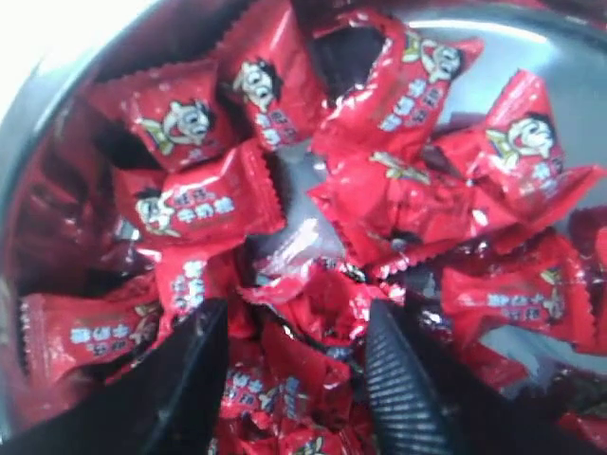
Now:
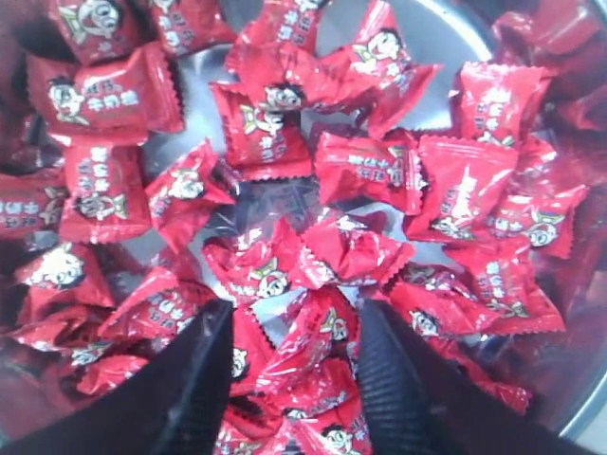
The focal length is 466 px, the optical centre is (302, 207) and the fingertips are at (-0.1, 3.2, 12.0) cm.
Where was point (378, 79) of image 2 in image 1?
[519, 182]
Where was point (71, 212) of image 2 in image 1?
[167, 332]
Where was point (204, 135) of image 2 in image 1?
[309, 231]
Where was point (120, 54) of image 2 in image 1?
[213, 156]
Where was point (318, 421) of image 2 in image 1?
out of view
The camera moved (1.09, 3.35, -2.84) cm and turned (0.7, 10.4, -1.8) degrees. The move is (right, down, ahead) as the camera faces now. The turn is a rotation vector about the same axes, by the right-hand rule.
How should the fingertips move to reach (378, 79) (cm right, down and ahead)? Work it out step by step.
Same point in image 1: (519, 182)
Lens distortion: small
Corrected for the turn = (519, 182) rotated by (-0.7, -10.4, 1.8) degrees = (424, 194)
Shift in y = 194 − 79 = 115 px
Pixels from centre = 194 − 207 = -13 px
Depth = (focal length × move down − pixels from centre × move ahead) / shift = (466 × 3.35 − (-13) × (-2.84)) / 115 = (1561.1 − 36.92) / 115 = 1524.18 / 115 = 13.3 cm
Right of the camera = (x − centre x) × depth / focal length = (378 − 302) × 13.3 / 466 = 2.2 cm
Down from the camera = (y − centre y) × depth / focal length = (79 − 207) × 13.3 / 466 = -3.7 cm
From the fingertips = (right, down, depth) − fingertips = (2.2, -3.7, 13.3) − (-0.1, 3.2, 12.0) = (2.3, -6.9, 1.3) cm
Between the fingers? no
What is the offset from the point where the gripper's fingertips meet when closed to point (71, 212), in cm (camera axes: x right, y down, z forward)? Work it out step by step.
Same point in image 1: (167, 332)
Lens distortion: small
Corrected for the turn = (167, 332) rotated by (-0.7, -10.4, 1.8) degrees = (64, 342)
Shift in y = 342 − 212 = 130 px
Pixels from centre = 342 − 207 = 135 px
Depth = (focal length × move down − pixels from centre × move ahead) / shift = (466 × 3.35 − 135 × (-2.84)) / 130 = (1561.1 − (-383.4)) / 130 = 1944.5 / 130 = 15.0 cm
Right of the camera = (x − centre x) × depth / focal length = (71 − 302) × 15.0 / 466 = -7.4 cm
Down from the camera = (y − centre y) × depth / focal length = (212 − 207) × 15.0 / 466 = 0.2 cm
From the fingertips = (right, down, depth) − fingertips = (-7.4, 0.2, 15.0) − (-0.1, 3.2, 12.0) = (-7.3, -3.0, 3.0) cm
Between the fingers? no
